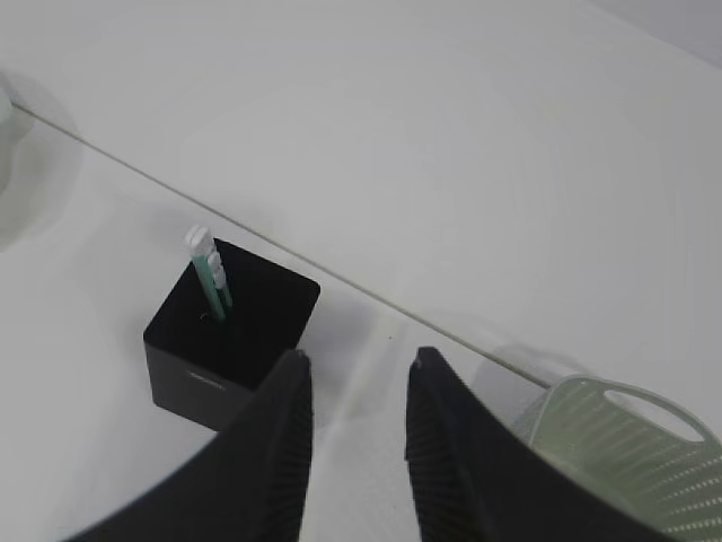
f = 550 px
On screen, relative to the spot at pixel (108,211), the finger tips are lower.
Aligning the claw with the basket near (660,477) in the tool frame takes 8.3 inches right and 9.0 inches down.
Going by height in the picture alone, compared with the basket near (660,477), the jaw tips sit higher.
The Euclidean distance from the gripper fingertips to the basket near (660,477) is 14.1 inches.
